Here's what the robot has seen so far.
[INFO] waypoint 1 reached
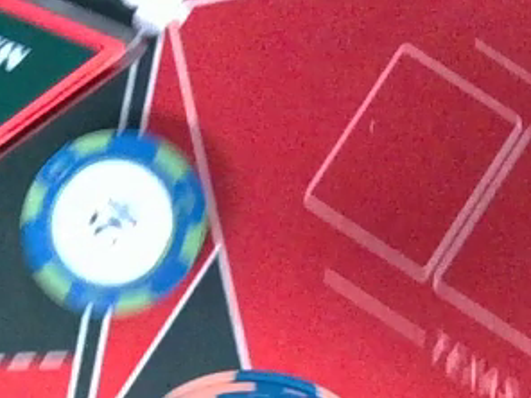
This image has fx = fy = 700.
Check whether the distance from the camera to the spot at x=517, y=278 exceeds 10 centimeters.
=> Yes
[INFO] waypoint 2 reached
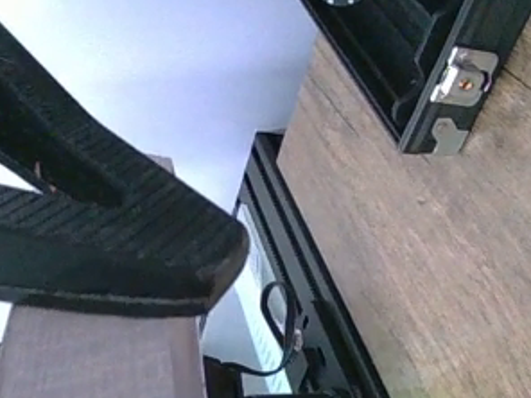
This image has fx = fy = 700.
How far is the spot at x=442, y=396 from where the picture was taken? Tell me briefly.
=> 34.9 centimeters or so.
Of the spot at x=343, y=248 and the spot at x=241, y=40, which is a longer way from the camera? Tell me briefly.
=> The spot at x=241, y=40 sits farther back.
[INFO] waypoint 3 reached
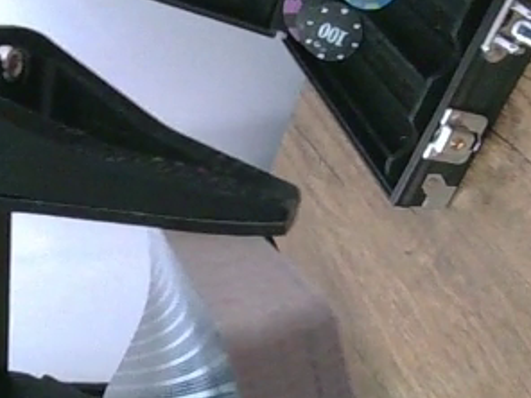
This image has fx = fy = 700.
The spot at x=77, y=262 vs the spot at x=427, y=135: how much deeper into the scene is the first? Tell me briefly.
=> Roughly 32.7 centimeters.
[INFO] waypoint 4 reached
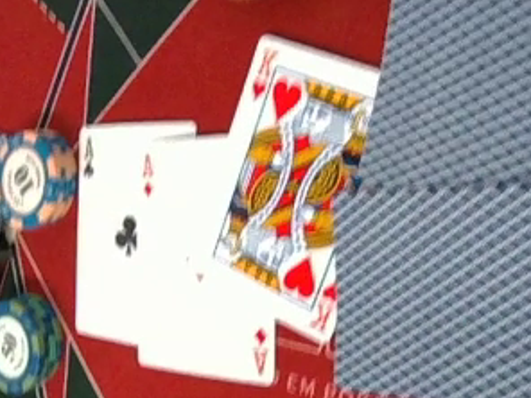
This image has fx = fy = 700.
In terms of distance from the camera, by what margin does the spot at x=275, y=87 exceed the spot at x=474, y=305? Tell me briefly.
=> The gap is 3.8 centimeters.
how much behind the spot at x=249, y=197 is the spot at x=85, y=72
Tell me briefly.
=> The spot at x=85, y=72 is 5.0 centimeters farther back.
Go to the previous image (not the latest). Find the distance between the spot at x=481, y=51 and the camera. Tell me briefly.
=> 31.3 centimeters from the camera.
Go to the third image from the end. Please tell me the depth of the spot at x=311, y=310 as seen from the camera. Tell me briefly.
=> 48.1 centimeters.
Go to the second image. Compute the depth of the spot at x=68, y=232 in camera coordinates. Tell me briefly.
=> I'd say 7.5 centimeters.
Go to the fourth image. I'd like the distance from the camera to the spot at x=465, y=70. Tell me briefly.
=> Maybe 20.1 centimeters.
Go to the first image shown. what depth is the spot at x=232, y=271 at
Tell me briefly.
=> Its depth is about 16.7 centimeters.
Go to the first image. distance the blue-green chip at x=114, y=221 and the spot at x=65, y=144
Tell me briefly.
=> They're about 2.6 centimeters apart.
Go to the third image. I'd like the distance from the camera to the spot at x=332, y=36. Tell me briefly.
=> Its depth is about 45.6 centimeters.
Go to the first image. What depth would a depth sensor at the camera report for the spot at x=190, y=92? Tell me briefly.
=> 17.1 centimeters from the camera.
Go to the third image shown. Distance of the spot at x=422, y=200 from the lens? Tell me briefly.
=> About 36.0 centimeters from the camera.
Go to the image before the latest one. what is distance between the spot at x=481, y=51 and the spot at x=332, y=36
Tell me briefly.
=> Around 15.7 centimeters.
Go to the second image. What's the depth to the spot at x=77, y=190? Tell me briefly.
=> About 9.5 centimeters.
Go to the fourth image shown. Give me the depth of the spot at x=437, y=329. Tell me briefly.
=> Estimated at 20.3 centimeters.
